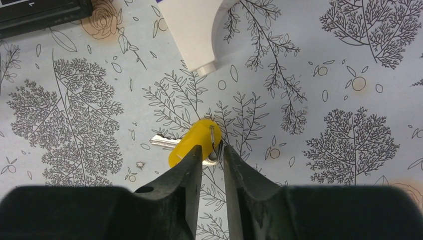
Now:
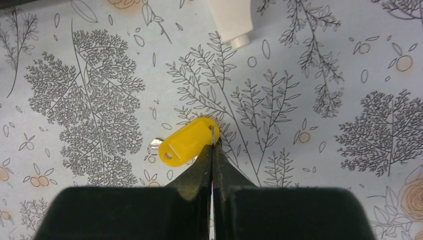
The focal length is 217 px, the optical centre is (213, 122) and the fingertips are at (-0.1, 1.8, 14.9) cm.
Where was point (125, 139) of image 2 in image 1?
[106, 160]
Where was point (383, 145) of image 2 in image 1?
[348, 158]
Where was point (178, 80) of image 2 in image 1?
[154, 103]
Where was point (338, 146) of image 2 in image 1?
[307, 161]
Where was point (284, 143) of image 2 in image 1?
[256, 159]
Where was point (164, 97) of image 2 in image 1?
[142, 119]
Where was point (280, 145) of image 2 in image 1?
[253, 161]
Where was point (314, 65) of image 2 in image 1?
[278, 86]
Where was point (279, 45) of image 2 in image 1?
[246, 69]
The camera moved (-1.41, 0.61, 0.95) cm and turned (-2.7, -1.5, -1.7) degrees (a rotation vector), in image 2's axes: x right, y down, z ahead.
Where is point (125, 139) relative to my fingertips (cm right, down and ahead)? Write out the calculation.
Same point in image 1: (106, 160)
Lens distortion: small, but the parallax is too slight for a reliable depth
Estimated depth ≈ 16.1 cm
Right of the camera = (x − centre x) × depth ÷ focal length = (125 − 213) × 16.1 ÷ 217 = -6.5 cm
Down from the camera = (y − centre y) × depth ÷ focal length = (139 − 122) × 16.1 ÷ 217 = 1.3 cm
Offset = (right, down, depth) − fingertips = (-6.5, 1.3, 16.1) − (-0.1, 1.8, 14.9) = (-6.4, -0.5, 1.2) cm
Between the fingers? no
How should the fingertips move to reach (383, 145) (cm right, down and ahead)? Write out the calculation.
Same point in image 1: (348, 158)
Lens distortion: small
Corrected for the turn = (348, 158) rotated by (2.7, 1.5, 1.7) degrees = (354, 152)
Disparity in x = 354 − 383 = -29 px
Pixels from centre = 354 − 213 = 141 px
Depth = (focal length × move right − pixels from centre × move ahead) ÷ disparity = (217 × (-1.41) − 141 × 0.95) ÷ (-29) = (-305.97 − 133.95) ÷ (-29) = -439.92 ÷ (-29) = 15.2 cm
Right of the camera ≈ 12.1 cm
Down from the camera ≈ 1.7 cm
Offset = (right, down, depth) − fingertips = (12.1, 1.7, 15.2) − (-0.1, 1.8, 14.9) = (12.2, -0.1, 0.3) cm
Between the fingers? no
